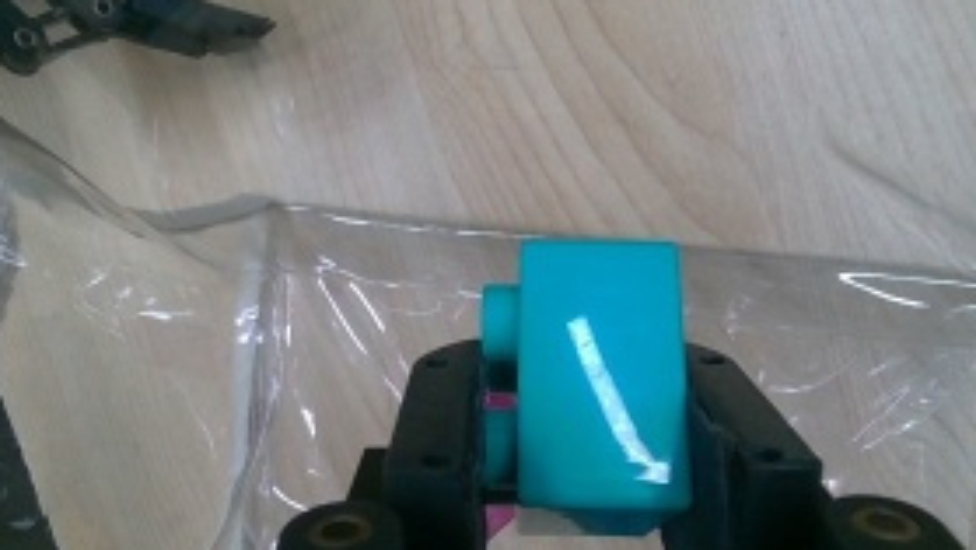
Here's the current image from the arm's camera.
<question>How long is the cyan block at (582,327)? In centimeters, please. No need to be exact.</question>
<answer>Approx. 4 centimeters.</answer>
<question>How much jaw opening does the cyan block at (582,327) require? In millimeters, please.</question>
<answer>Approx. 20 millimeters.</answer>
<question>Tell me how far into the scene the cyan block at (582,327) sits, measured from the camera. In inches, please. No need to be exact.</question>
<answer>Approx. 4 inches.</answer>
